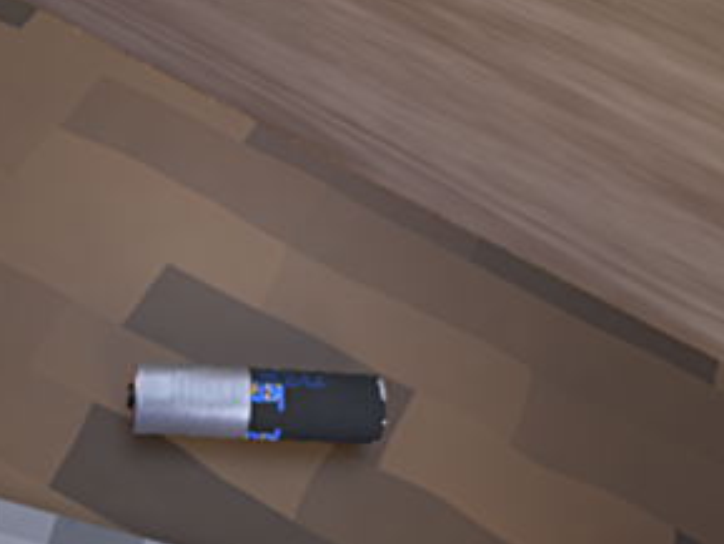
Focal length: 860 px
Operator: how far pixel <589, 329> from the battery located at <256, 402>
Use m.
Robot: 0.087
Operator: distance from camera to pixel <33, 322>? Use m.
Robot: 0.174
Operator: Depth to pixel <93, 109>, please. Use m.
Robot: 0.202
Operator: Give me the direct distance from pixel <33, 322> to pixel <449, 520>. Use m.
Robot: 0.096
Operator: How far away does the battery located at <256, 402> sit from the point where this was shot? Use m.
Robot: 0.166
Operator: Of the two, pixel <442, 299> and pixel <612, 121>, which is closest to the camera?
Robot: pixel <442, 299>
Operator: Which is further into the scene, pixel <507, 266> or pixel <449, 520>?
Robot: pixel <507, 266>
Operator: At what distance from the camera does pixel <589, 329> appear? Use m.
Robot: 0.212
